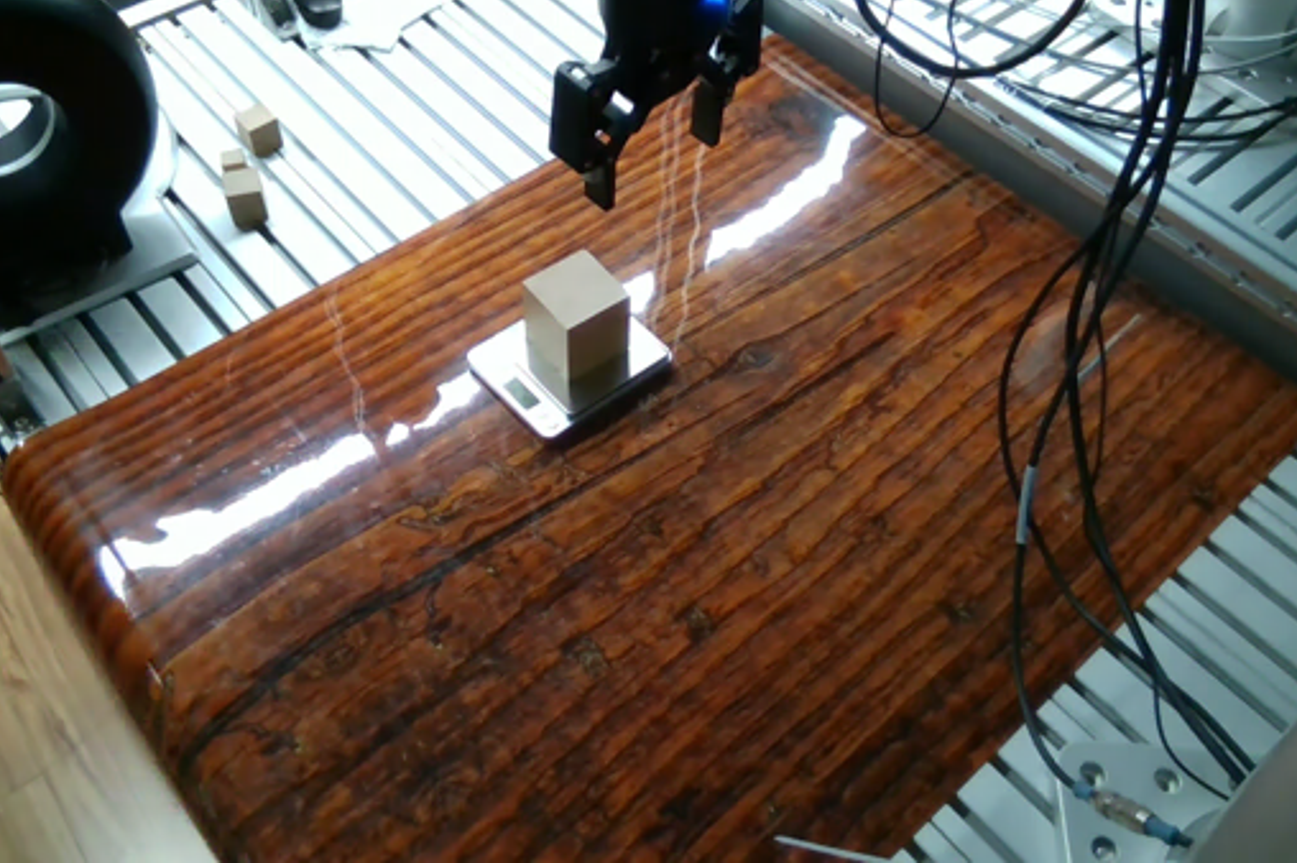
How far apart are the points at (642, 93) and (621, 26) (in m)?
0.043
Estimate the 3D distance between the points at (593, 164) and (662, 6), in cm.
10.8
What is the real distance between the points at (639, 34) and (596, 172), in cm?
9.2
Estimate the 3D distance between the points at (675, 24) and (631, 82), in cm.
4.9
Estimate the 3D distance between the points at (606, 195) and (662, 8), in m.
0.129
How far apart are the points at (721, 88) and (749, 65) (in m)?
0.024
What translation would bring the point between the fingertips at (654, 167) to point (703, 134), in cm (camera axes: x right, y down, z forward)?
3.2, -2.4, 1.5
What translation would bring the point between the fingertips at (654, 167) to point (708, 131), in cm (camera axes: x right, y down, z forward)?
3.4, -2.5, 1.0
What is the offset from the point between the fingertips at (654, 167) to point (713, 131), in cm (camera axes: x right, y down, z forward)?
3.7, -2.4, 0.6
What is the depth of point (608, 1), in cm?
62.9
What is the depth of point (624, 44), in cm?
63.8
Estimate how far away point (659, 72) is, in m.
0.656
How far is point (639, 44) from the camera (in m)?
0.643
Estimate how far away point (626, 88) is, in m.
0.660
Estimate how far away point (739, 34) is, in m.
0.707
